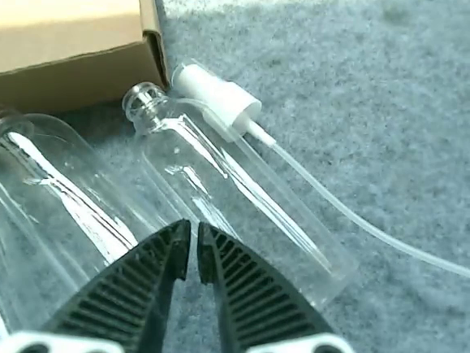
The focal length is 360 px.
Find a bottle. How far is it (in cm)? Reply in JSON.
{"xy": [216, 180], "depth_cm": 16.6}
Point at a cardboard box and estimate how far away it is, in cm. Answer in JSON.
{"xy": [49, 38], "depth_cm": 20.1}
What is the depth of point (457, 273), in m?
0.146
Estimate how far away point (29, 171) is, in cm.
17.0
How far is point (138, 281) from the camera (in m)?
0.096
